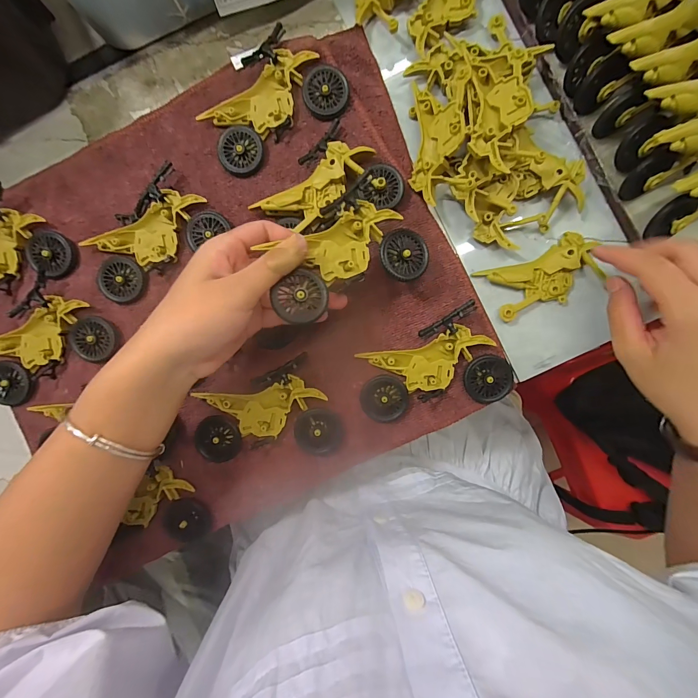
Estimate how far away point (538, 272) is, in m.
0.269
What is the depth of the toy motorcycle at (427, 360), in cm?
27.3
